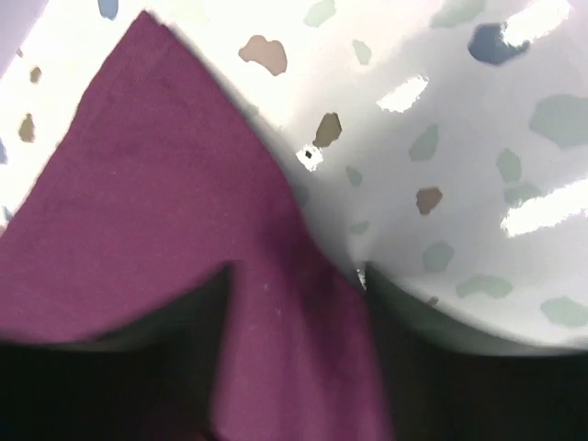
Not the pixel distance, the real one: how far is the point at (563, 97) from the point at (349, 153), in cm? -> 6.8
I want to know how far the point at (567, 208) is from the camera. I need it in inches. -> 4.6
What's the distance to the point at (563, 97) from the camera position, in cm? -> 10.7
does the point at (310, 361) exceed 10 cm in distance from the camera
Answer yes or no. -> Yes.
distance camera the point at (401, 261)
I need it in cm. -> 14.4
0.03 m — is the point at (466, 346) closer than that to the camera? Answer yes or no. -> No.
